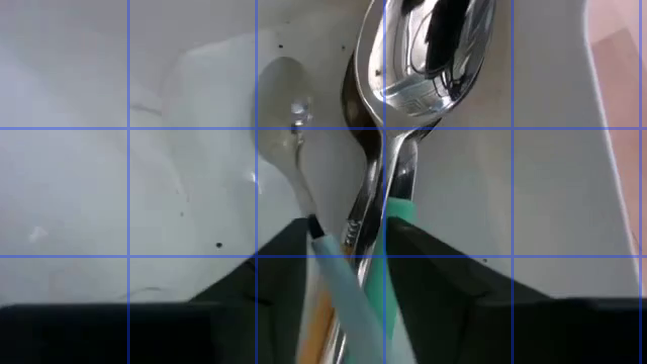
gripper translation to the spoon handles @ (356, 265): Right by 0.0 inches; down by 0.4 inches; back by 0.1 inches.
